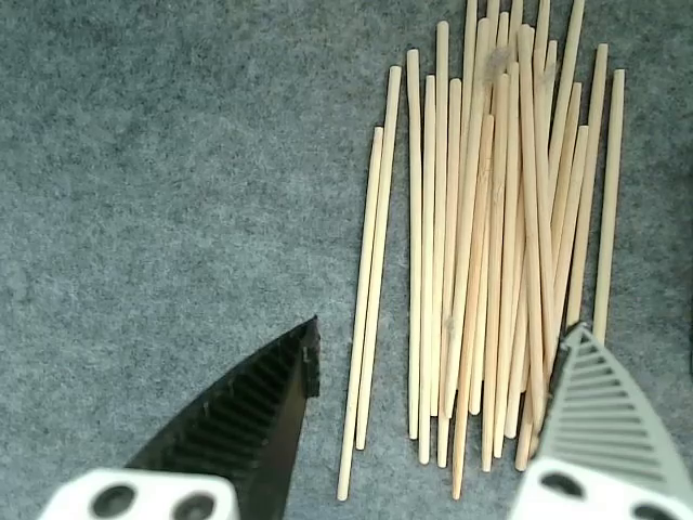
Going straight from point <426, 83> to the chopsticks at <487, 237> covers 8 cm.
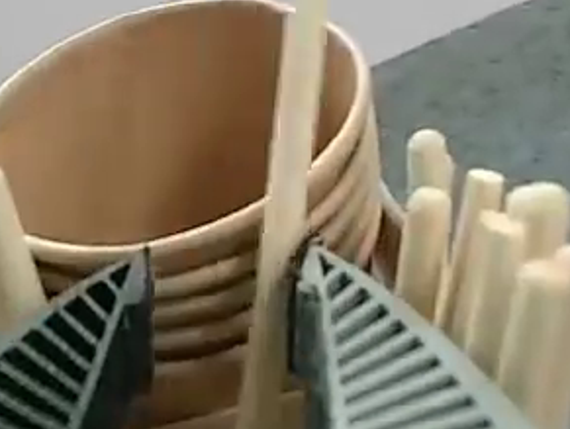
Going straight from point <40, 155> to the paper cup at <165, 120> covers 3 cm.
